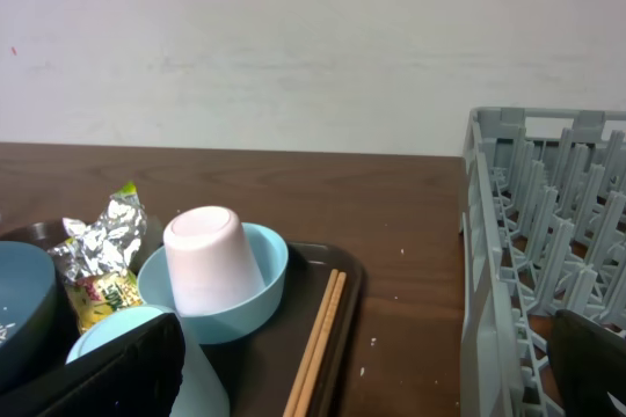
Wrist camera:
Which way should you move, and how far in each direction, so you point directly at the black tray near (256, 363), in inches? Just the number. Use signs: + is right and up. Answer: -3.0, -6.1
How much more must the gripper move forward for its fingers to be level with the black tray near (256, 363), in inches? Just the number. Answer: 5.4
Estimate the left/right move needed to align the gripper with the bowl near (24, 293). In inches, please. Just the number. Use signs: + is right. Answer: -11.5
gripper to the foil near (99, 249): go left or go right? Answer: left
If the end effector travels 12 inches straight along where it's pointed, does it stop short of the bowl near (24, 293)? Answer: no
